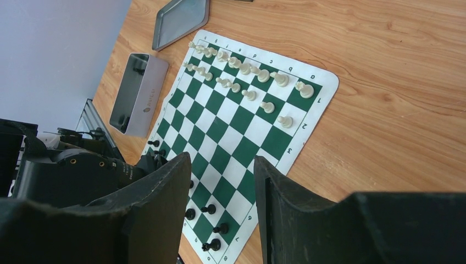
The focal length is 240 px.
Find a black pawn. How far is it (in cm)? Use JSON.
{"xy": [214, 246], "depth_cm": 35.3}
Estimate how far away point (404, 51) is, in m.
0.247
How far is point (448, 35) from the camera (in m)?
0.225
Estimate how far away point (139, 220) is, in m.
0.066
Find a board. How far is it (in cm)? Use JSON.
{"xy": [214, 125], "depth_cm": 41.0}
